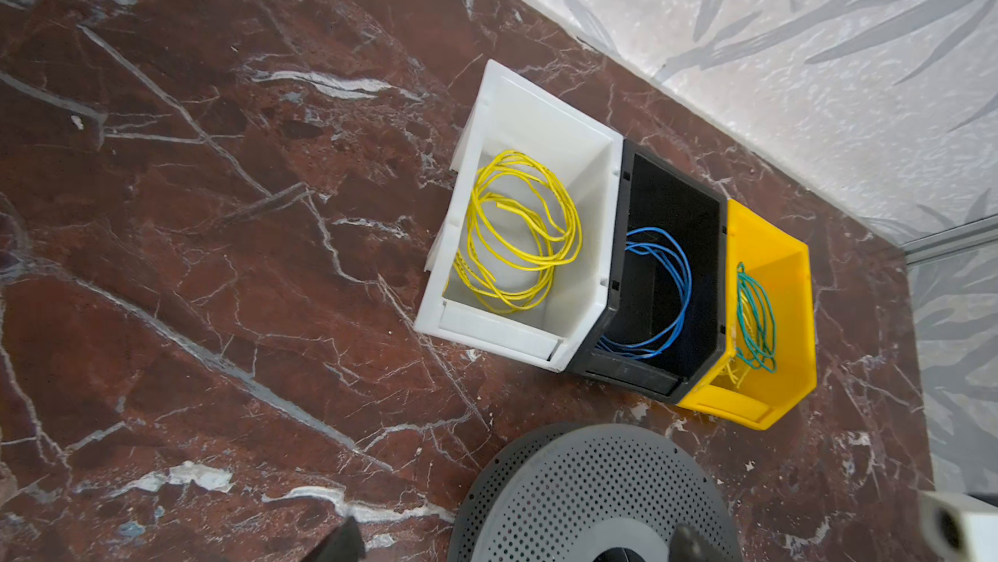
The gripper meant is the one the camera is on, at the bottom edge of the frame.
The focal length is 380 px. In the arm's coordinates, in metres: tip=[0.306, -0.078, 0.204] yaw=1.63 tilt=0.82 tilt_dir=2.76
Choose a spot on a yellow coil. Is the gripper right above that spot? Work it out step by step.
Yellow coil: at (542, 264)
Where the gripper would land: (391, 478)
Offset right in the picture ≈ 0.090 m
Offset up in the picture ≈ 0.144 m
Picture right, in the arm's axes = (cos(yaw), sin(yaw)) = (cos(1.63), sin(1.63)) = (-0.059, 0.998)
Picture up, in the arm's axes = (-sin(yaw), cos(yaw)) = (-0.998, -0.059)
Move = offset right * picture right + offset up * picture up = 0.090 * (-0.059, 0.998) + 0.144 * (-0.998, -0.059) = (-0.149, 0.081) m
Goal = tip + move = (0.306, -0.078) + (-0.149, 0.081) = (0.157, 0.003) m
Length of the move = sqrt((-0.149)^2 + 0.081^2) = 0.170 m
Lined up (within 0.02 m)? 0.170 >= 0.02, so no
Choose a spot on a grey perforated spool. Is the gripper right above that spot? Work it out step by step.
Grey perforated spool: at (610, 486)
Where the gripper would land: (391, 478)
Offset right in the picture ≈ 0.134 m
Offset up in the picture ≈ -0.005 m
Picture right, in the arm's axes = (cos(yaw), sin(yaw)) = (cos(1.63), sin(1.63)) = (-0.059, 0.998)
Picture up, in the arm's axes = (-sin(yaw), cos(yaw)) = (-0.998, -0.059)
Move = offset right * picture right + offset up * picture up = 0.134 * (-0.059, 0.998) + (-0.005) * (-0.998, -0.059) = (-0.003, 0.134) m
Goal = tip + move = (0.306, -0.078) + (-0.003, 0.134) = (0.303, 0.056) m
Length of the move = sqrt((-0.003)^2 + 0.134^2) = 0.134 m
Lined up (within 0.02 m)? 0.134 >= 0.02, so no
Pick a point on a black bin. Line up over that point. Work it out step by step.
Black bin: at (669, 202)
Where the gripper would land: (391, 478)
Offset right in the picture ≈ 0.228 m
Offset up in the picture ≈ 0.226 m
Picture right, in the arm's axes = (cos(yaw), sin(yaw)) = (cos(1.63), sin(1.63)) = (-0.059, 0.998)
Picture up, in the arm's axes = (-sin(yaw), cos(yaw)) = (-0.998, -0.059)
Move = offset right * picture right + offset up * picture up = 0.228 * (-0.059, 0.998) + 0.226 * (-0.998, -0.059) = (-0.239, 0.214) m
Goal = tip + move = (0.306, -0.078) + (-0.239, 0.214) = (0.067, 0.136) m
Length of the move = sqrt((-0.239)^2 + 0.214^2) = 0.321 m
Lined up to begin with (within 0.02 m)? 0.321 >= 0.02, so no
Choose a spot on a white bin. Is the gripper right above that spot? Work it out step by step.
White bin: at (520, 118)
Where the gripper would land: (391, 478)
Offset right in the picture ≈ 0.068 m
Offset up in the picture ≈ 0.250 m
Picture right, in the arm's axes = (cos(yaw), sin(yaw)) = (cos(1.63), sin(1.63)) = (-0.059, 0.998)
Picture up, in the arm's axes = (-sin(yaw), cos(yaw)) = (-0.998, -0.059)
Move = offset right * picture right + offset up * picture up = 0.068 * (-0.059, 0.998) + 0.250 * (-0.998, -0.059) = (-0.254, 0.053) m
Goal = tip + move = (0.306, -0.078) + (-0.254, 0.053) = (0.052, -0.025) m
Length of the move = sqrt((-0.254)^2 + 0.053^2) = 0.259 m
Lined up (within 0.02 m)? 0.259 >= 0.02, so no
